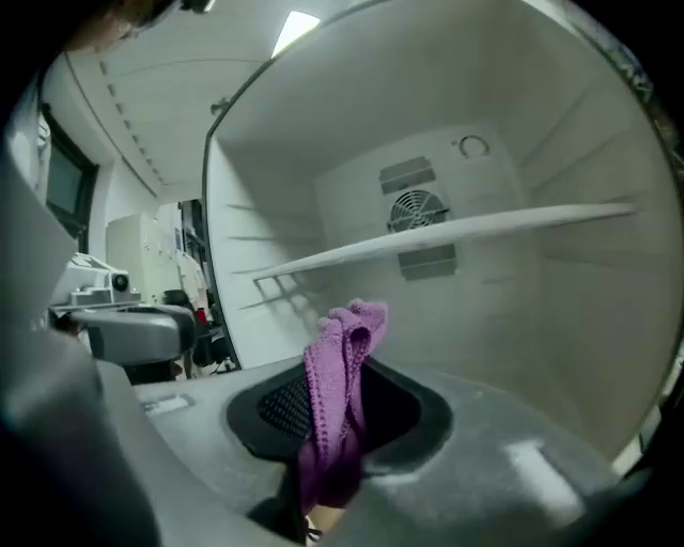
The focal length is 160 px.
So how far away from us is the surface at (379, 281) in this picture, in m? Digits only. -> 0.280
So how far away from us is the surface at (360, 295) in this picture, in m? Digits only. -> 0.300
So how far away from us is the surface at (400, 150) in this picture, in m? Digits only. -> 0.223
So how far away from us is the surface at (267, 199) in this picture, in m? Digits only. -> 0.202
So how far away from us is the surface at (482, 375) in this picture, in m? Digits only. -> 0.201
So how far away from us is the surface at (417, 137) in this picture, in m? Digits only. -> 0.202
